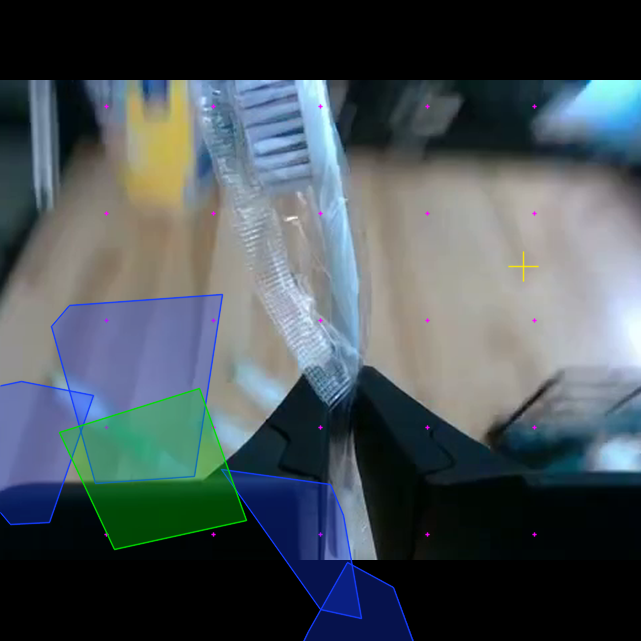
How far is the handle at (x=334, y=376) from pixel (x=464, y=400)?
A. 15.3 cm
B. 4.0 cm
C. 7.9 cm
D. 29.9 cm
D. 29.9 cm
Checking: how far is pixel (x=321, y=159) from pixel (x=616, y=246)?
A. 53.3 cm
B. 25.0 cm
A. 53.3 cm
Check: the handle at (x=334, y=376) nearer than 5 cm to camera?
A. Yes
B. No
B. No
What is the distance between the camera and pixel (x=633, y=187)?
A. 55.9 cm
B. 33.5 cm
A. 55.9 cm
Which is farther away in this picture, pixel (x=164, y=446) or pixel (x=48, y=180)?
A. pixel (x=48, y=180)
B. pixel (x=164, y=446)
A. pixel (x=48, y=180)
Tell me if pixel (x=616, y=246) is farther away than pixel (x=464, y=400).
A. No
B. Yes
B. Yes
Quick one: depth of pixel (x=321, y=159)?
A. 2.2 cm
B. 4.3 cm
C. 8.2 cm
C. 8.2 cm
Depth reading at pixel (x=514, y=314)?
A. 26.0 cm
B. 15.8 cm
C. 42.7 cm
C. 42.7 cm
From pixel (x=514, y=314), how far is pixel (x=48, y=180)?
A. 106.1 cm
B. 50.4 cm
B. 50.4 cm
